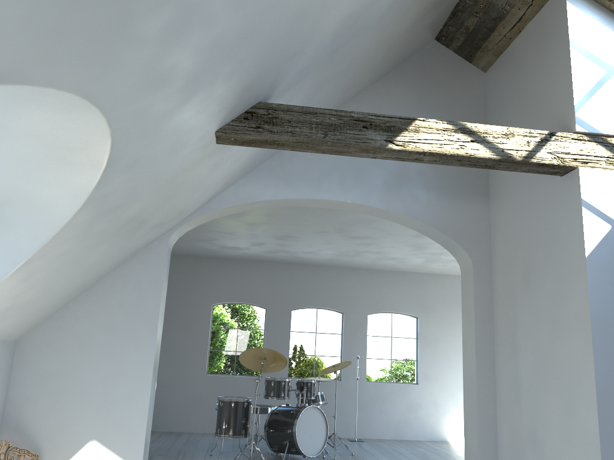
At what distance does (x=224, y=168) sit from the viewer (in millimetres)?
3954

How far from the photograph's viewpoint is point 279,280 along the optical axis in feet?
31.2

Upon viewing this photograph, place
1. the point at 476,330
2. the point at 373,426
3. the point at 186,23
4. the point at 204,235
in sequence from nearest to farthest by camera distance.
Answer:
the point at 186,23 → the point at 476,330 → the point at 204,235 → the point at 373,426

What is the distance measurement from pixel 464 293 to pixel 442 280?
535 centimetres

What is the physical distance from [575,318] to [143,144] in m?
2.81

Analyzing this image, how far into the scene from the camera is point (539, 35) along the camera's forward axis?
4.08 metres

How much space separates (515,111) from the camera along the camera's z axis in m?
4.37

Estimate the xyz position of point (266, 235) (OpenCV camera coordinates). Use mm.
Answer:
(-572, 80, 7513)

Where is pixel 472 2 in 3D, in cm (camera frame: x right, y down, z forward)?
(137, -189, 442)

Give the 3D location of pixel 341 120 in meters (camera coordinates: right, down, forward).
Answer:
(0.22, -0.69, 3.35)

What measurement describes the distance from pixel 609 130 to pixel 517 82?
1.04m

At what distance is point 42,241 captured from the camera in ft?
9.49

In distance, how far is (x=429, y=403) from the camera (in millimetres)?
9350

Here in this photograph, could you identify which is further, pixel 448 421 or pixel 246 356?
pixel 448 421

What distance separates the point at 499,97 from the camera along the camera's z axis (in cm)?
468

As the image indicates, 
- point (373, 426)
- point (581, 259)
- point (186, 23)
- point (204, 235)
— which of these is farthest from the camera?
point (373, 426)

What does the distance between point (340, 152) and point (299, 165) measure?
3.84ft

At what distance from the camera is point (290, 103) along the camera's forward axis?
148 inches

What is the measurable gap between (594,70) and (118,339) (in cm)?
395

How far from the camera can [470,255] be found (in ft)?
15.0

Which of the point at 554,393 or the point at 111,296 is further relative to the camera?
the point at 111,296

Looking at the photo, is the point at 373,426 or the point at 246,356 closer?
the point at 246,356

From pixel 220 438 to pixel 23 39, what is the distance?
777 centimetres
